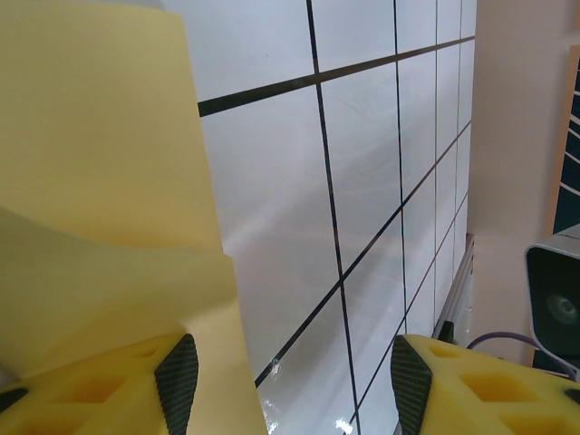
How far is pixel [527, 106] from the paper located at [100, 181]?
approximately 57.3 cm

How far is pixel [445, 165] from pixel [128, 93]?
approximately 35.3 cm

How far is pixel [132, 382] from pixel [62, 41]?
approximately 6.7 cm

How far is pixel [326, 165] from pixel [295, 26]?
approximately 5.8 cm

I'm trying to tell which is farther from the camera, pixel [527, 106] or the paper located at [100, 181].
pixel [527, 106]

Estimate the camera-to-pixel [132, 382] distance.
approximately 6.6 cm

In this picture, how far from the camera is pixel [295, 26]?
approximately 13.2 cm

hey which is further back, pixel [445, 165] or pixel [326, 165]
pixel [445, 165]

